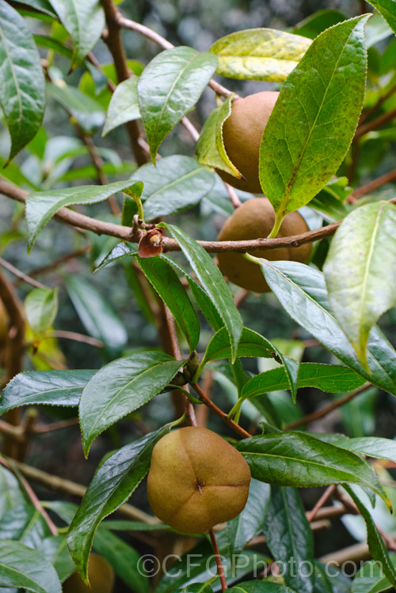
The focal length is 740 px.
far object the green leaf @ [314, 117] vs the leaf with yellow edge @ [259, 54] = The leaf with yellow edge
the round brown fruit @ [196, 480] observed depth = 31.1cm
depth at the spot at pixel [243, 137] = 36.3cm
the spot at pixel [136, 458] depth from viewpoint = 34.1cm
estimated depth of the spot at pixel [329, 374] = 34.8cm
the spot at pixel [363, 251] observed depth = 26.3cm
